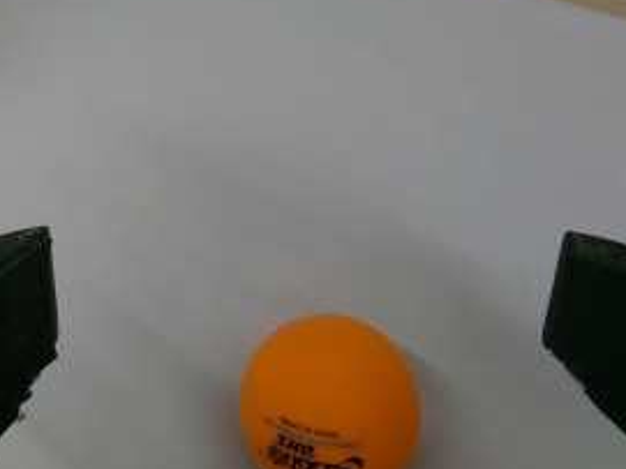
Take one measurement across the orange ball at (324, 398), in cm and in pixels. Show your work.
Real size ≈ 3.7 cm
Edges: (241, 398), (419, 398)
Apparent size = 419 - 241 = 178 px
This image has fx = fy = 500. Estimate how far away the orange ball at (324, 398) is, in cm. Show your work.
Distance = focal length × real size / apparent size = 500 × 3.7 / 178 = 10.4 cm
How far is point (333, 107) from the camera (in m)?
0.192
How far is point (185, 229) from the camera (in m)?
0.163
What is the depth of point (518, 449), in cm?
12.1
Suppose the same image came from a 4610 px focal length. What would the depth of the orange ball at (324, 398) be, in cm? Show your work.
Distance = focal length × real size / apparent size = 4610 × 3.7 / 178 = 95.8 cm
